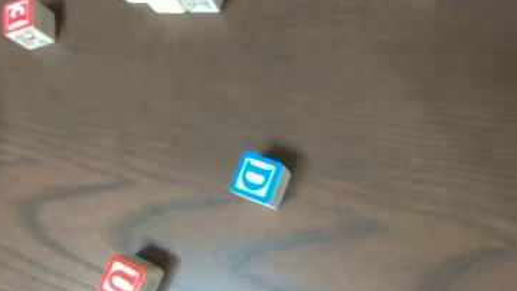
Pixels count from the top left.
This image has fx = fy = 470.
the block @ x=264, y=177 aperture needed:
4 cm.
